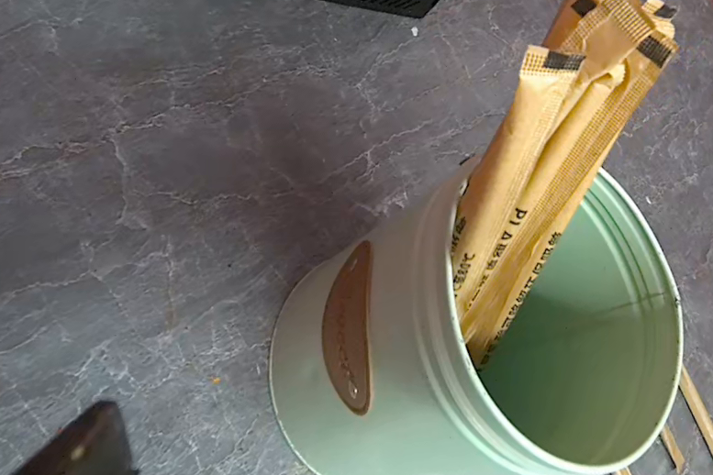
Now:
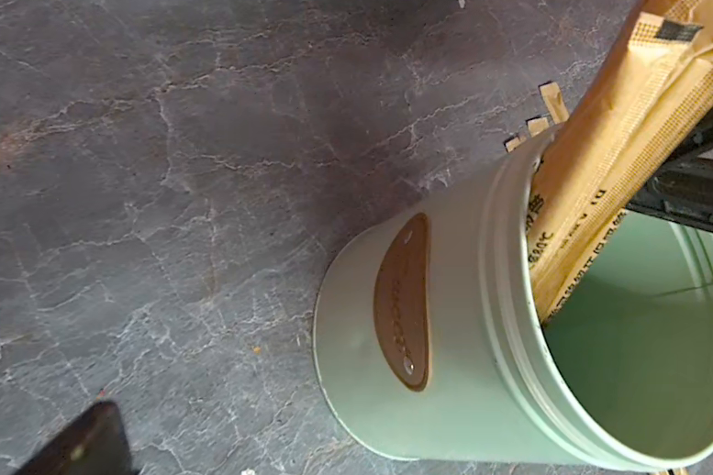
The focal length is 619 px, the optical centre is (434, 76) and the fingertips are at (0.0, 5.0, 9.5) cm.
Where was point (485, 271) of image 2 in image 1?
[417, 296]
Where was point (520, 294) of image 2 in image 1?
[447, 317]
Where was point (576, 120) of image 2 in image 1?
[493, 145]
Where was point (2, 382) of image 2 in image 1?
out of view
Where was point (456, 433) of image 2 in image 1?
[401, 453]
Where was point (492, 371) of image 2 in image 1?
[427, 393]
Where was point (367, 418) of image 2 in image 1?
[319, 445]
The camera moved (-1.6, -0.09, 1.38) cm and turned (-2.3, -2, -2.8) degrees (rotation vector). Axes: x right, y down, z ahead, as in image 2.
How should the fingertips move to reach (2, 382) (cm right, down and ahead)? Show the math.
Same point in image 1: out of view, so can't triangulate
Depth ≈ 22.4 cm
Right of the camera ≈ -15.7 cm
Down from the camera ≈ 10.4 cm
From the fingertips = (right, down, depth) − fingertips = (-15.7, 10.4, 22.4) − (0.0, 5.0, 9.5) = (-15.7, 5.4, 12.9) cm
If I closed now, would that point be between the fingertips? no
